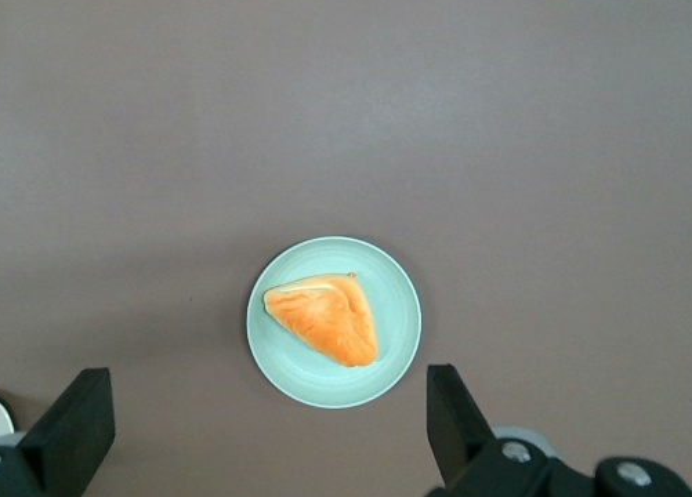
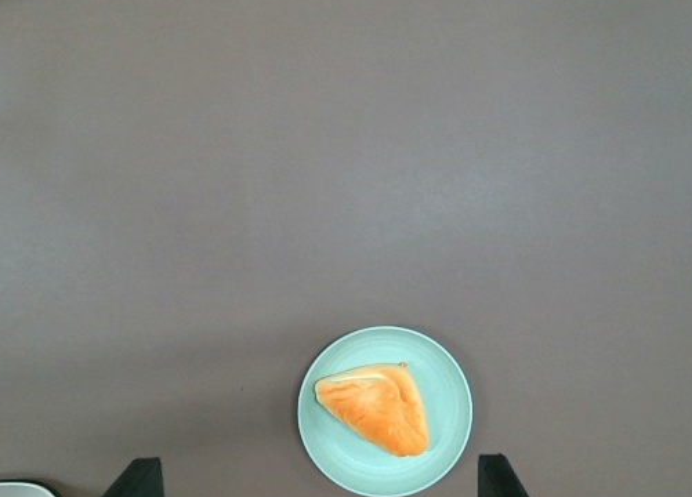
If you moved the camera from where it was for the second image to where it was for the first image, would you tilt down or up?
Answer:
Down.
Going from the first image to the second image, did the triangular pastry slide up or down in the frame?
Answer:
Down.
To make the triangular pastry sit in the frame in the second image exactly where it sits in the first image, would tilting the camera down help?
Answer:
Yes.
